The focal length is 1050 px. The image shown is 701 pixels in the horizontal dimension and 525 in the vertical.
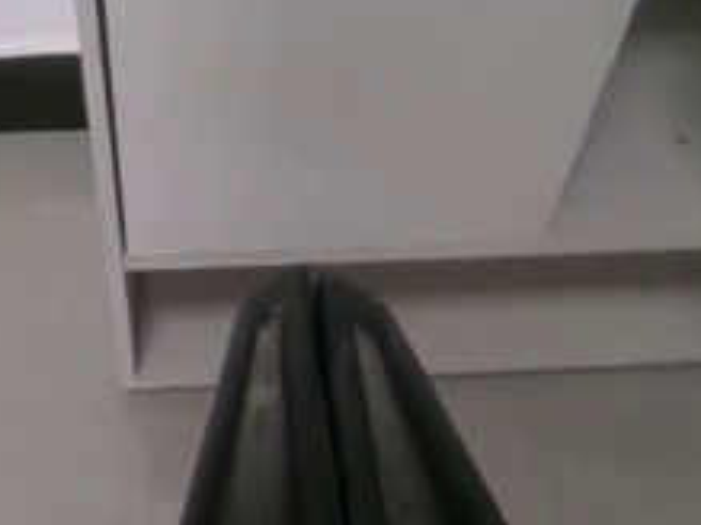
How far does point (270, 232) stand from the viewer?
50.1 cm

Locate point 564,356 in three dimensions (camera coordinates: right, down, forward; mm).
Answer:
(125, 57, 640)

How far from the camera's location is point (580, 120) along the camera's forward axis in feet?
1.582

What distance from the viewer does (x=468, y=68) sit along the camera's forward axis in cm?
44.8

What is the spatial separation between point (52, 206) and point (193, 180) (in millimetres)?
238

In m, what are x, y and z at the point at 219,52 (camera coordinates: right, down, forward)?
(-0.053, -0.082, 0.418)

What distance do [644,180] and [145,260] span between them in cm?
26.6

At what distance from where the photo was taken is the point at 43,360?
0.601 m

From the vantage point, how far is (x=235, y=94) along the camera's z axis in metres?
0.434

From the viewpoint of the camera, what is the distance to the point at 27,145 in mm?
692

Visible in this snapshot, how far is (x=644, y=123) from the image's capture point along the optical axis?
60.0cm

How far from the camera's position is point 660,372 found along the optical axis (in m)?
0.658

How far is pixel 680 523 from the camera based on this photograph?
23.31 inches

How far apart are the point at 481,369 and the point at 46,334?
0.259m

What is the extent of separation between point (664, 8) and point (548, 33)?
248 mm

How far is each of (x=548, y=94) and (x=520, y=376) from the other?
0.225m

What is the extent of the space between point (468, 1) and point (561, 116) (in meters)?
0.081

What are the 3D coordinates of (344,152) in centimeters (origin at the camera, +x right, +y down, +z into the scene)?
(-0.5, -4.8, 46.9)
